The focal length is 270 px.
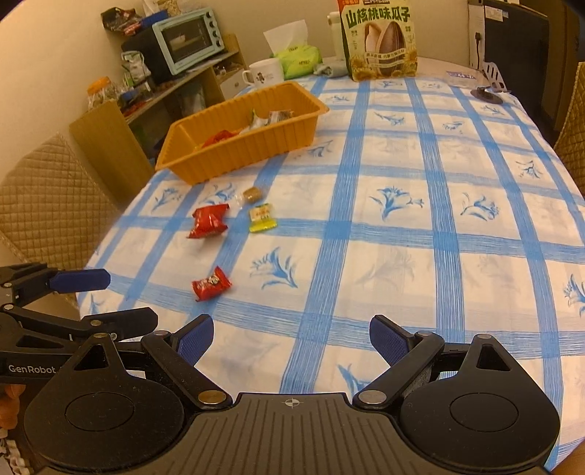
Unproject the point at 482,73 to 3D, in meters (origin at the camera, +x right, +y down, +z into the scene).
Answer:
(0.612, -0.577, 0.569)

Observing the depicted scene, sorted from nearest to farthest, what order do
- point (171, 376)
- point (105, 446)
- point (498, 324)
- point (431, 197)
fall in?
point (105, 446), point (171, 376), point (498, 324), point (431, 197)

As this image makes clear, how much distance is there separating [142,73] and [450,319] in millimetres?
1416

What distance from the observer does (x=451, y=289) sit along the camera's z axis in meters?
0.22

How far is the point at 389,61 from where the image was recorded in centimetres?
53.8

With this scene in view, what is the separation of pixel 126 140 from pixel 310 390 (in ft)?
3.29

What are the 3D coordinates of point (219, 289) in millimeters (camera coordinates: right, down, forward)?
(-74, 38, 273)

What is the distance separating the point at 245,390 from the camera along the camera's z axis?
8.32 inches

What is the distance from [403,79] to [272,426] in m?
0.77

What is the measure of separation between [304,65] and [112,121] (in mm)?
685

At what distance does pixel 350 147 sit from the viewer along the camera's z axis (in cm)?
39.4

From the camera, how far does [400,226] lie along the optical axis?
28.2cm

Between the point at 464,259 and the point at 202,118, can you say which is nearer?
the point at 464,259

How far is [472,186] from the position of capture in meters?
0.29

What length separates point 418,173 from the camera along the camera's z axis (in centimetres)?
32.9

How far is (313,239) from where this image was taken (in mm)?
297

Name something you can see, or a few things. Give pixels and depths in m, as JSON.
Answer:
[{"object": "large sunflower-seed bag", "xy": [380, 40], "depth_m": 0.492}, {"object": "larger red packet", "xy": [208, 220], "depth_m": 0.313}, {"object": "orange basket", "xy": [255, 145], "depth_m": 0.390}, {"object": "small red candy", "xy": [211, 284], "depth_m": 0.269}, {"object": "yellow-green candy", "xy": [261, 218], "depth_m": 0.320}]

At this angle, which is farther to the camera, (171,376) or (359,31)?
(359,31)
